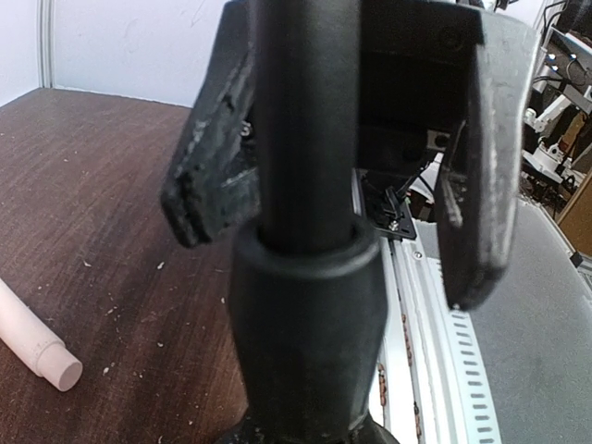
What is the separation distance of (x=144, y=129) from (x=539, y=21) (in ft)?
2.45

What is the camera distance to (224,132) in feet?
0.21

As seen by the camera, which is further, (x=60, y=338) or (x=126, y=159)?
(x=126, y=159)

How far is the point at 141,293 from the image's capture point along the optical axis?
0.22 m

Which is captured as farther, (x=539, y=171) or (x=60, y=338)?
(x=539, y=171)

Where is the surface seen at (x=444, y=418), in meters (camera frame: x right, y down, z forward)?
(0.112, 0.150, 0.202)

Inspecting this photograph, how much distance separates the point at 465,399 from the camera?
0.714ft

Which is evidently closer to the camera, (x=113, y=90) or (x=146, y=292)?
(x=146, y=292)

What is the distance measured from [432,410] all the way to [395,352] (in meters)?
0.06

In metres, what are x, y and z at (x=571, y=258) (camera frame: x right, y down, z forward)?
(0.554, 0.056, 0.482)

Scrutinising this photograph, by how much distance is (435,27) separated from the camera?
71 millimetres

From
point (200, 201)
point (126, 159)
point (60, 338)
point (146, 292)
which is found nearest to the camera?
point (200, 201)

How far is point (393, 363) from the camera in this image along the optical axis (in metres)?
0.24

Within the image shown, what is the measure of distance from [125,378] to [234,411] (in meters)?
0.08

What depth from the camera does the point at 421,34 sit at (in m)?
0.07

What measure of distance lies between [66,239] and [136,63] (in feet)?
1.55

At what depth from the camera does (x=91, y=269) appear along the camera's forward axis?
224 millimetres

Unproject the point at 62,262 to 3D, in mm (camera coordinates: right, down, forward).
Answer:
(-213, 27, 217)

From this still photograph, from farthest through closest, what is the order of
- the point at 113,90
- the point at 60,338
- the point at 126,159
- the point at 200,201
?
the point at 113,90 > the point at 126,159 > the point at 60,338 > the point at 200,201

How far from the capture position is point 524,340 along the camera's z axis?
0.934 ft

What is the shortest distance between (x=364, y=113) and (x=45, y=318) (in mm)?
256

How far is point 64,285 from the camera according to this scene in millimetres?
203

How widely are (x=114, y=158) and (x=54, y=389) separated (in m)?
0.30
